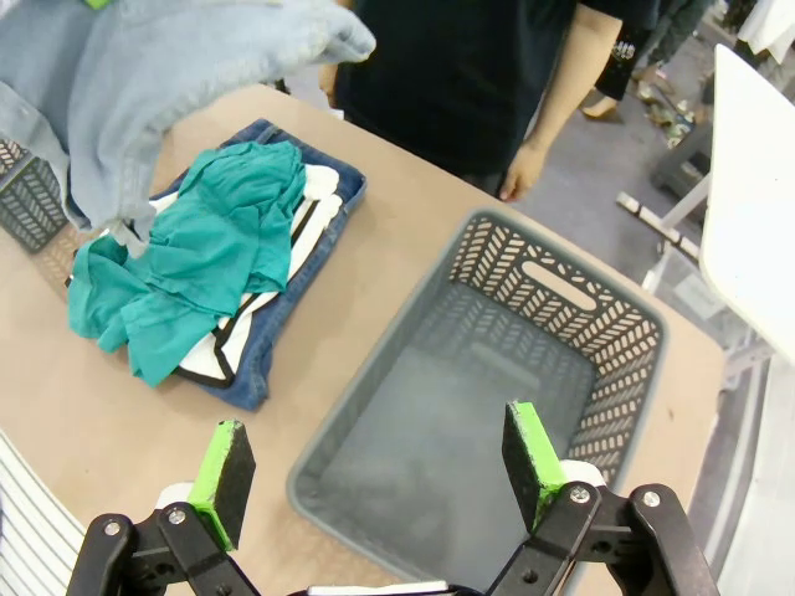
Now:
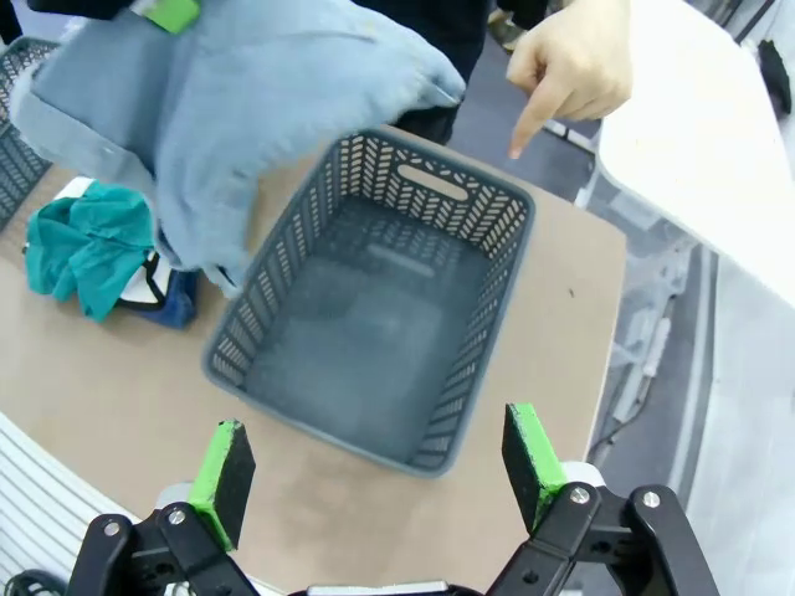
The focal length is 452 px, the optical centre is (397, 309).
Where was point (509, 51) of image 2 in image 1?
[591, 117]
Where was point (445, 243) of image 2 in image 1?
[554, 350]
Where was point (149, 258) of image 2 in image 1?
[221, 326]
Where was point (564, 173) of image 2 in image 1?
[632, 251]
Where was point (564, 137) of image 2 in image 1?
[636, 213]
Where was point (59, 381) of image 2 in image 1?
[93, 440]
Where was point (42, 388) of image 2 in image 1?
[73, 442]
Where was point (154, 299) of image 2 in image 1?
[222, 375]
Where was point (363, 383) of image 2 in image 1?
[451, 501]
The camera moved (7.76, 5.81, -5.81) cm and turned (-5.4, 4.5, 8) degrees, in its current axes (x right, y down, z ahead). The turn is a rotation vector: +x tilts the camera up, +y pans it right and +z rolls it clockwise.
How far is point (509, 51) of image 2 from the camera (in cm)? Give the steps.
In image 1: (591, 117)
Lens distortion: too large to triangulate
Depth ≈ 200.2 cm
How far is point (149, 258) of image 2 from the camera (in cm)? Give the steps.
In image 1: (221, 326)
Lens distortion: too large to triangulate
Depth ≈ 43.8 cm
